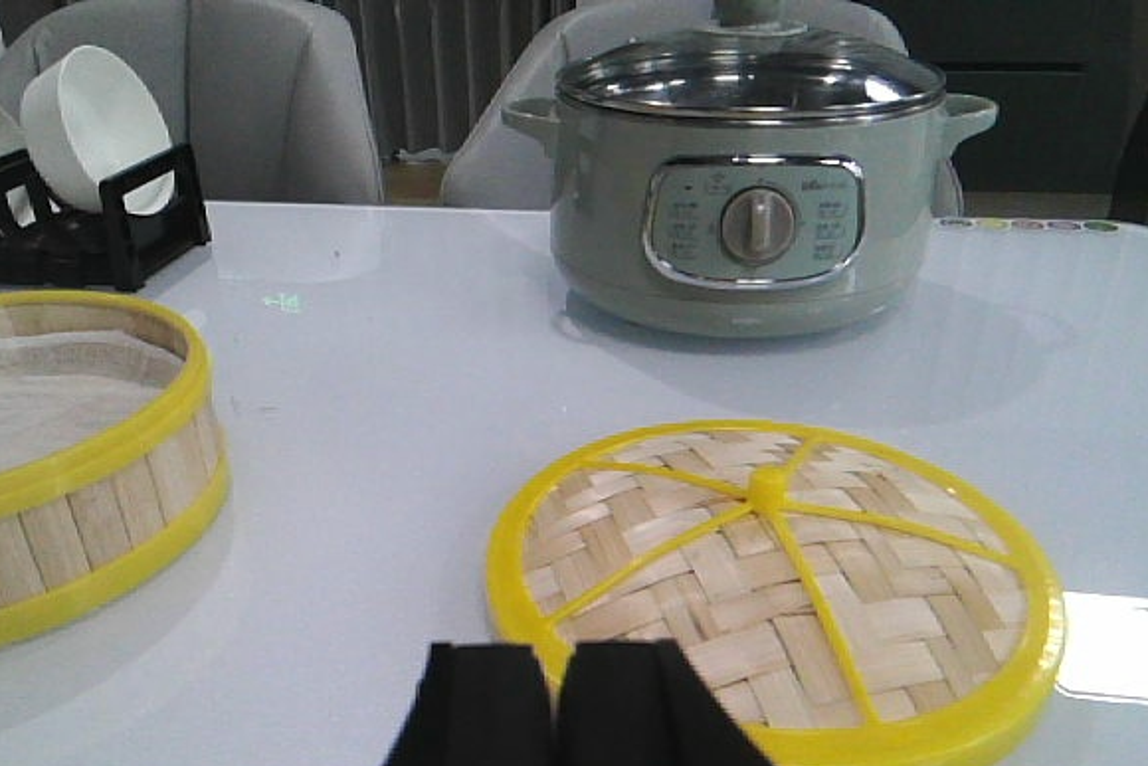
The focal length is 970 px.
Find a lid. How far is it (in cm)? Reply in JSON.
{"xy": [856, 602], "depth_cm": 33.8}
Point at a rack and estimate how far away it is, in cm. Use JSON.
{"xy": [64, 248], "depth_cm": 70.8}
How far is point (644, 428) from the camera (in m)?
0.48
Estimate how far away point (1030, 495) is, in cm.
45.4
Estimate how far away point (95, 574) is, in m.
0.39
